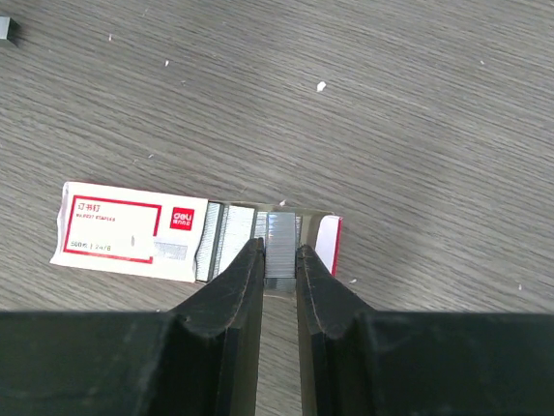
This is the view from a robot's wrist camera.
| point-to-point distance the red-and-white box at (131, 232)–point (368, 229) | 0.109 meters. |
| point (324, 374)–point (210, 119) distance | 0.158 meters. |
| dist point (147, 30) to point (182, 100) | 0.044 meters. |
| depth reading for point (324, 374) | 0.053 meters. |
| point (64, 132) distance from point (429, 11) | 0.197 meters. |
